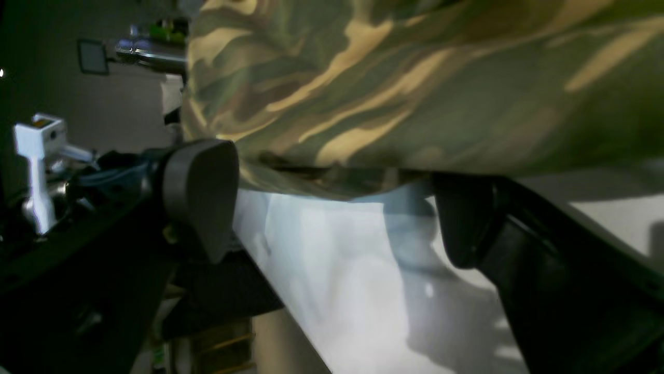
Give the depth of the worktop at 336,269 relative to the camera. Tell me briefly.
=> Roughly 9.0 in.
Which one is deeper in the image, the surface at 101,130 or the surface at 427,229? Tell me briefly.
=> The surface at 101,130.
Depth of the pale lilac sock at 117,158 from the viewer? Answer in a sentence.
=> I don't see any pale lilac sock in this image.
